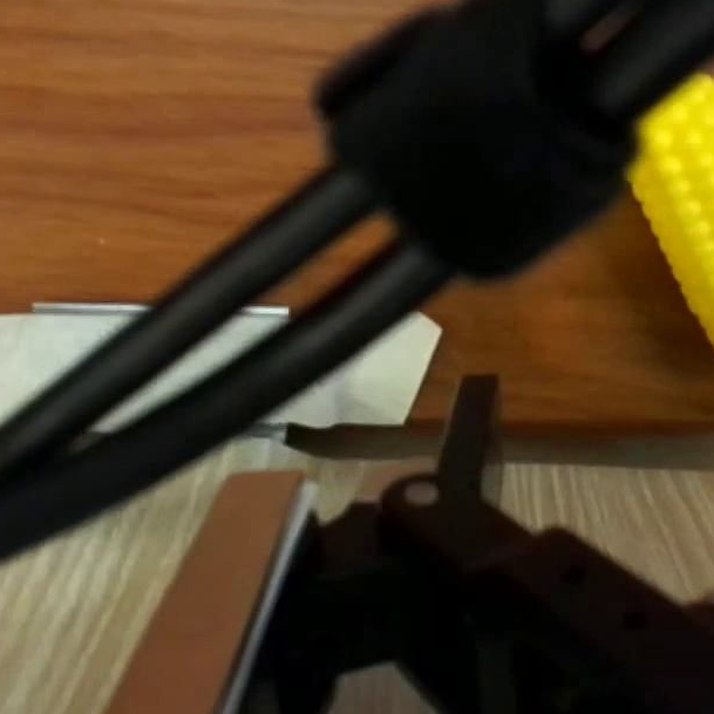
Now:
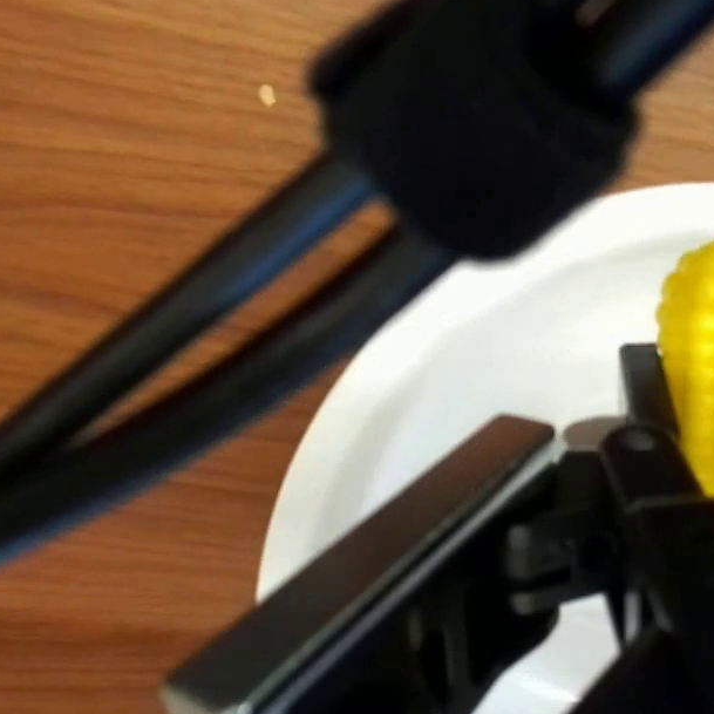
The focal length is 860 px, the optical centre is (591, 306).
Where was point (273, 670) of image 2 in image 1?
on the gripper
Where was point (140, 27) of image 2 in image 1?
out of view
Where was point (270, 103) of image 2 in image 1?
out of view
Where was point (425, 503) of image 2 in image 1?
on the gripper
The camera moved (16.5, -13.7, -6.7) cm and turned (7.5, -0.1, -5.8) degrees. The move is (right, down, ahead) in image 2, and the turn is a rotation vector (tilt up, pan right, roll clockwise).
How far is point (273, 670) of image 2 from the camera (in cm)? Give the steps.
Match in image 1: it moves with the camera, so can't triangulate
Depth ~ 8.2 cm
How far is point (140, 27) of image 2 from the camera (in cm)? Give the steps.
Match in image 1: out of view, so can't triangulate
Depth ~ 22.9 cm
